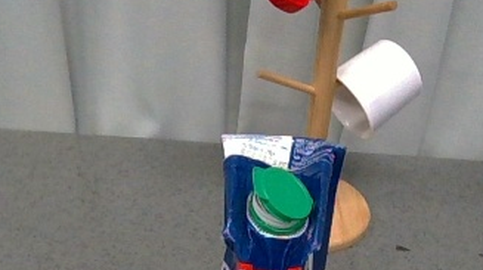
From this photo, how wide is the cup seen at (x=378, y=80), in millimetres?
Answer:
84
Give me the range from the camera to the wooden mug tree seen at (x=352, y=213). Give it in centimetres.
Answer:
58.9
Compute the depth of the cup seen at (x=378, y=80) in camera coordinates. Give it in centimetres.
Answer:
51.3
